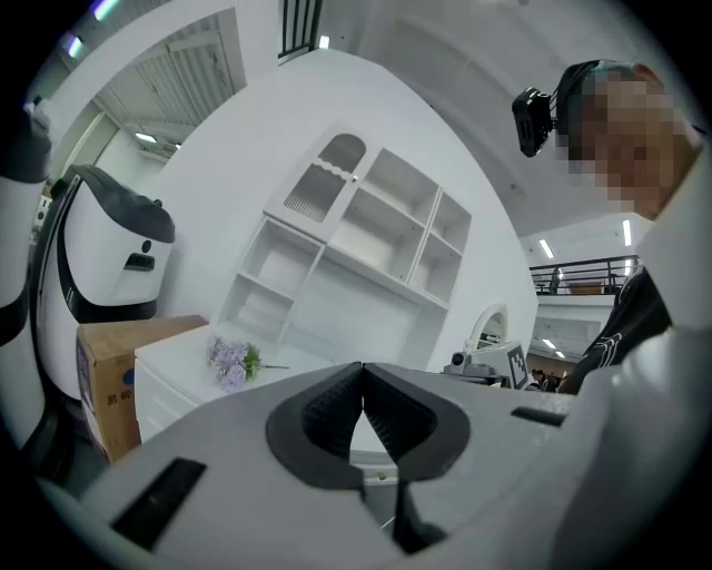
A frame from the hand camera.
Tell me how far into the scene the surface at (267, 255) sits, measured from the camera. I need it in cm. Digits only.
82
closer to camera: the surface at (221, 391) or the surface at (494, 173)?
surface at (221, 391)
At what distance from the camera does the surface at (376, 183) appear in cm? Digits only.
102
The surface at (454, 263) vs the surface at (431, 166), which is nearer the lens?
surface at (454, 263)
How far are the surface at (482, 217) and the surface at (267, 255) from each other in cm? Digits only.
175
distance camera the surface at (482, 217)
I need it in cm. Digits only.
128
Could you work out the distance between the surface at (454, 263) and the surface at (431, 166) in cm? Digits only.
88
